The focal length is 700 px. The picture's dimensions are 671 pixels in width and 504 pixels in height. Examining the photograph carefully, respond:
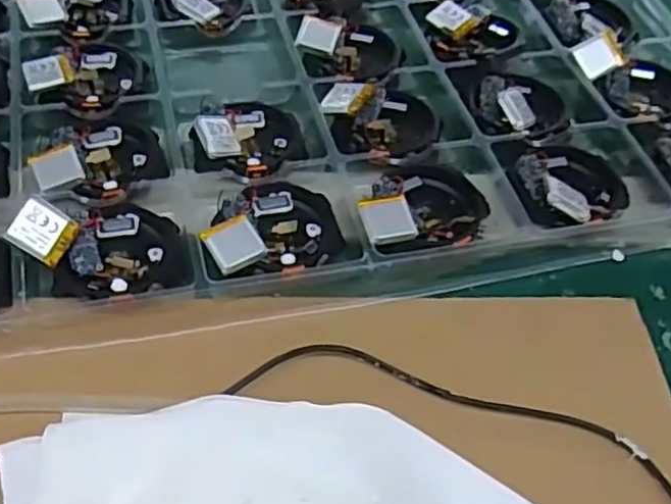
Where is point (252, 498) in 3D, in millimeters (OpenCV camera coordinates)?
(-29, 86, 236)

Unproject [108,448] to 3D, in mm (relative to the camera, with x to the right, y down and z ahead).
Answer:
(-80, 69, 235)

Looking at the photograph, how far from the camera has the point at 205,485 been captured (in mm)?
235

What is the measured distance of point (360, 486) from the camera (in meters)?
0.241

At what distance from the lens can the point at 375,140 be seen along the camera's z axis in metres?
0.352

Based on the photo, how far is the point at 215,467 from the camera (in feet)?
0.785

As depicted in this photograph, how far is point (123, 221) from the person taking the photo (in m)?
0.298

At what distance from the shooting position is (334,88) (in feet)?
1.178

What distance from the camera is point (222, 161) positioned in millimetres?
325

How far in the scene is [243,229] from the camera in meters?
0.292

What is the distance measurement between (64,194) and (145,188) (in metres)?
0.036

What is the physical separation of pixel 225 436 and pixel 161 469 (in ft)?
0.084

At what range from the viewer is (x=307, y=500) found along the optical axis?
238 millimetres

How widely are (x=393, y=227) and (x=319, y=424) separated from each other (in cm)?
9.5

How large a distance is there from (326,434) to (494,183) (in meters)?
0.151

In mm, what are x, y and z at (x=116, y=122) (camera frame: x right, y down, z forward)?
(-107, -62, 332)
